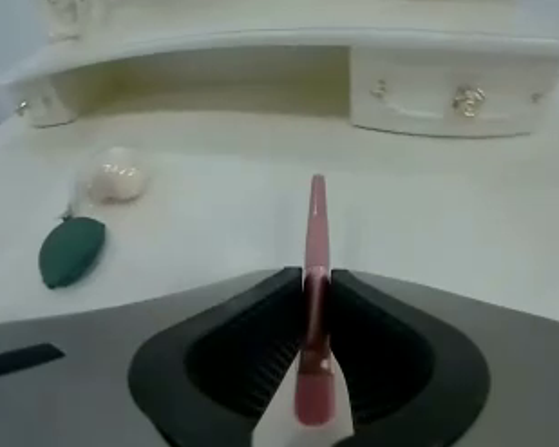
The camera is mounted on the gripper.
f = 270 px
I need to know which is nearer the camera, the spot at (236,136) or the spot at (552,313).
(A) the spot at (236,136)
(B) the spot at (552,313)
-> (B) the spot at (552,313)
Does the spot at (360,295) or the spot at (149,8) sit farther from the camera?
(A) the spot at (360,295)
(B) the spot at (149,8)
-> (B) the spot at (149,8)
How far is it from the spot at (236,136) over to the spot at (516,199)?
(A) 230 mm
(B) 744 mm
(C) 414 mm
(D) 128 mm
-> (A) 230 mm
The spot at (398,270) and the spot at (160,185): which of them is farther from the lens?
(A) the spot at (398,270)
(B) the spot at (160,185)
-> (B) the spot at (160,185)
